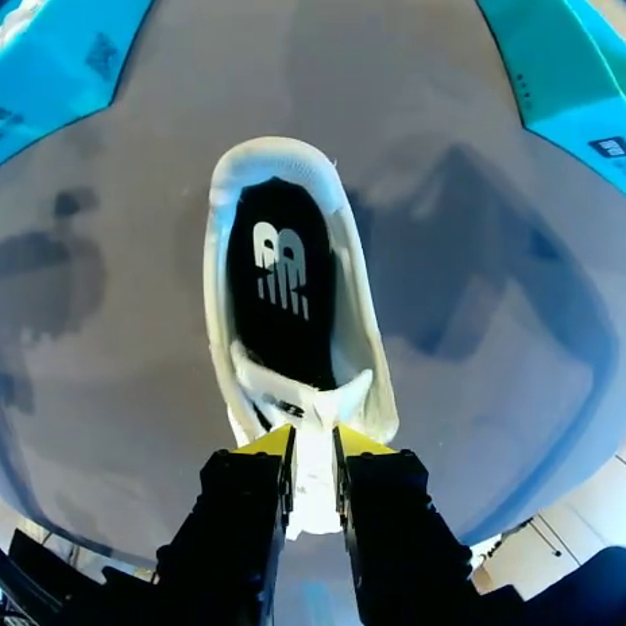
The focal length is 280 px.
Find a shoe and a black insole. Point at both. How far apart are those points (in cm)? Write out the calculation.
Shoe: pixel (289, 312), depth ≈ 16.8 cm
Black insole: pixel (279, 255), depth ≈ 15.8 cm
Offset across the image ≈ 3.2 cm
Depth offset = 16.8 − 15.8 = 1.0 cm
Distance = √(offset across the image² + depth offset²) = √(3.2² + 1.0²) = 3.4 cm
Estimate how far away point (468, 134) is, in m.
0.189
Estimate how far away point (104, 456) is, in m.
0.222
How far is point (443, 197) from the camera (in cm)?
20.1
